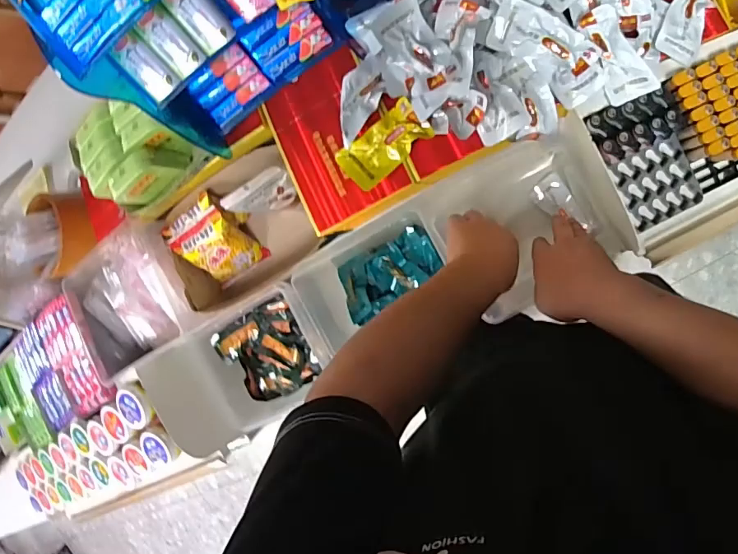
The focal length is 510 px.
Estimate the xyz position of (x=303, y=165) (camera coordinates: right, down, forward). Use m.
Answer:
(-0.066, -0.105, 0.477)

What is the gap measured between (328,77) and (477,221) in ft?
0.785

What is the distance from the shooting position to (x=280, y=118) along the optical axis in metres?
0.479

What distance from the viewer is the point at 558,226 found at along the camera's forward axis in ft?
1.714

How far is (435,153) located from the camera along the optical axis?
0.434 meters

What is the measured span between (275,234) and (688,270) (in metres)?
1.080

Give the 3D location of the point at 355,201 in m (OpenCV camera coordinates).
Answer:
(-0.014, -0.069, 0.465)

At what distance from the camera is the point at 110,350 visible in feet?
2.080

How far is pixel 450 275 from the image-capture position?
0.459 meters

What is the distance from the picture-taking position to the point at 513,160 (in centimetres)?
63.4

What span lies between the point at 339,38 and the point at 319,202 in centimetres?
15.4

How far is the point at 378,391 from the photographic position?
344 mm

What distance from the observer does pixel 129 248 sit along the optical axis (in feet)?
1.699

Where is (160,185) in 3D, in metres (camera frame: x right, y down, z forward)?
(-0.213, -0.087, 0.469)

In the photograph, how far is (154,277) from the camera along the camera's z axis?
0.544m

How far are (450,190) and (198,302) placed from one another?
352mm

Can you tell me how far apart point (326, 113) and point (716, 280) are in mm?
1167
